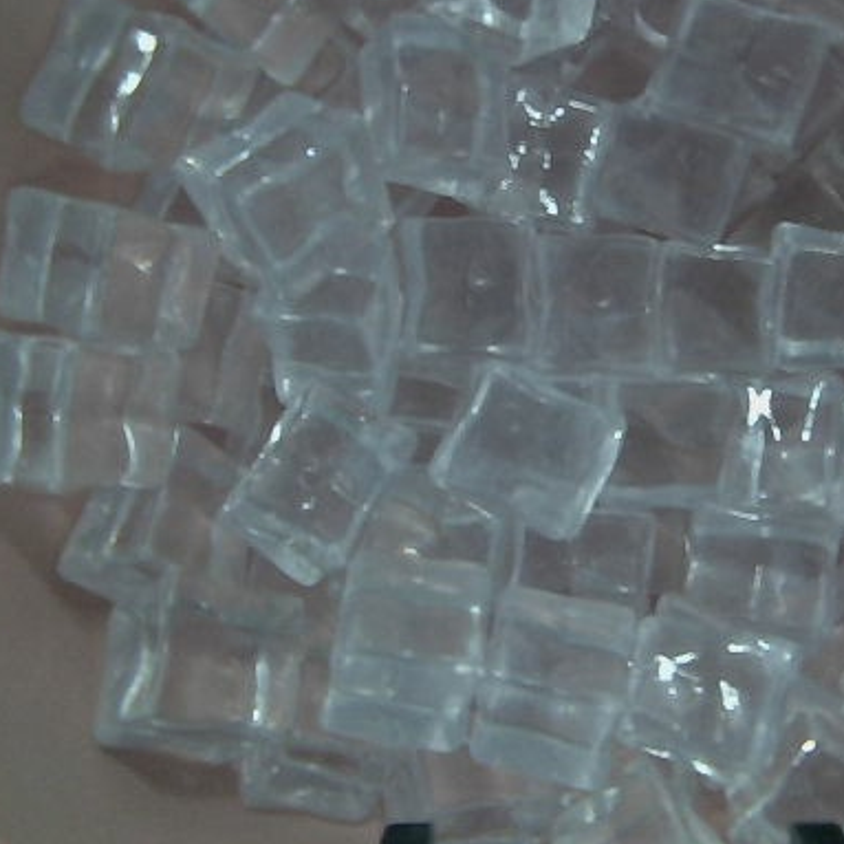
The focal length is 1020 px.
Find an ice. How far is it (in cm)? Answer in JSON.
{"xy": [131, 87], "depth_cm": 15.3}
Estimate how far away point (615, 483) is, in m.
0.178
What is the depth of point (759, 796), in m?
0.162
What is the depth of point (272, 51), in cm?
15.7
